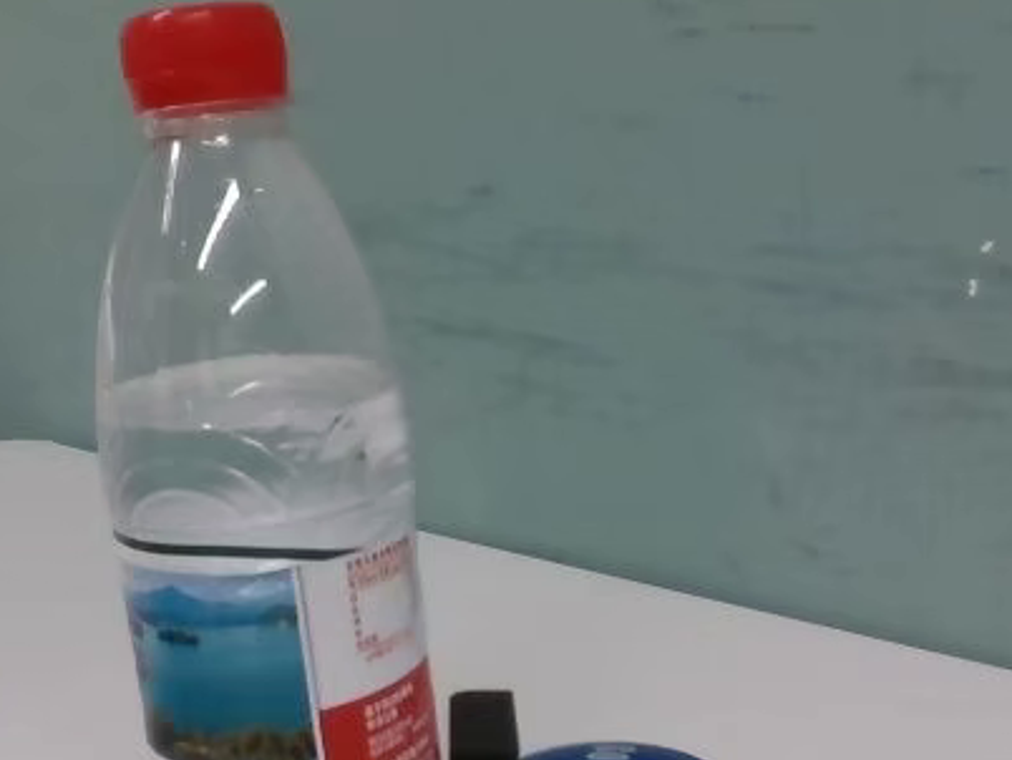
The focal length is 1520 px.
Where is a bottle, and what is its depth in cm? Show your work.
Position in the image: (250, 411)
Opposite edges: (124, 566), (410, 520)
Apparent size = √((410 - 124)² + (566 - 520)²) = 290 px
Real size ≈ 5.9 cm
Distance = focal length × real size / apparent size = 1520 × 5.9 / 290 = 30.9 cm
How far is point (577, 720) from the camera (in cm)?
50.8
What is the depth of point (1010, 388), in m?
0.50
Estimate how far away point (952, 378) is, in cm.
51.1
